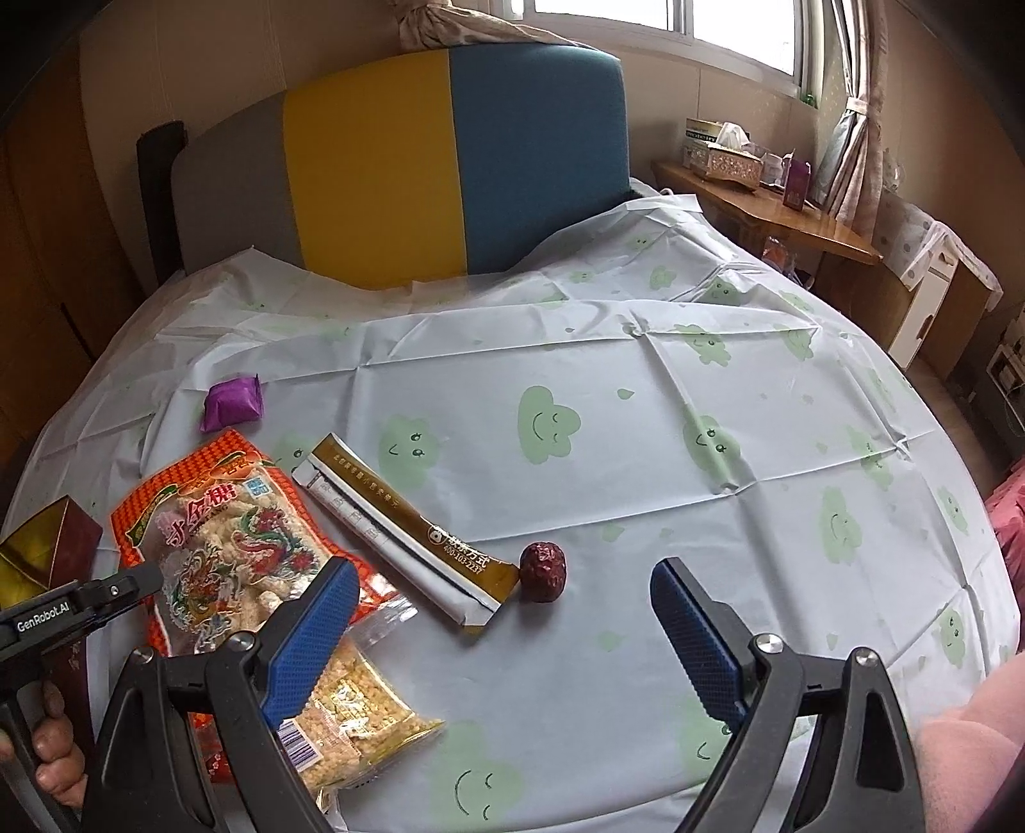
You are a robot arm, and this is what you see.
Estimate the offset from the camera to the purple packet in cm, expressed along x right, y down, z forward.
[-22.5, -3.9, 27.6]

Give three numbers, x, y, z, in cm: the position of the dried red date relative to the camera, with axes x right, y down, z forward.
[2.0, 5.9, 19.7]

